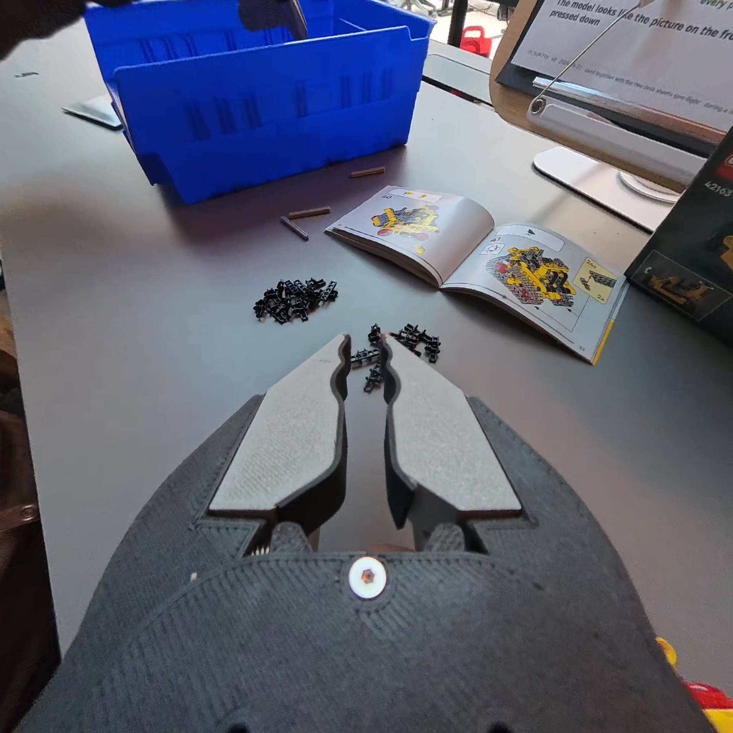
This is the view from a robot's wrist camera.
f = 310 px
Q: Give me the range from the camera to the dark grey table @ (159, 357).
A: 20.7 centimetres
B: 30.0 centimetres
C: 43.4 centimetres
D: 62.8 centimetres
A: A: 20.7 centimetres
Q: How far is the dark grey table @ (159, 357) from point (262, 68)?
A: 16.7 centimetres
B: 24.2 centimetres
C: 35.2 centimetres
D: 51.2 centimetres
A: B: 24.2 centimetres
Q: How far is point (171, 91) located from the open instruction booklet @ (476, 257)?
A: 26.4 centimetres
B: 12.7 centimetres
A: A: 26.4 centimetres
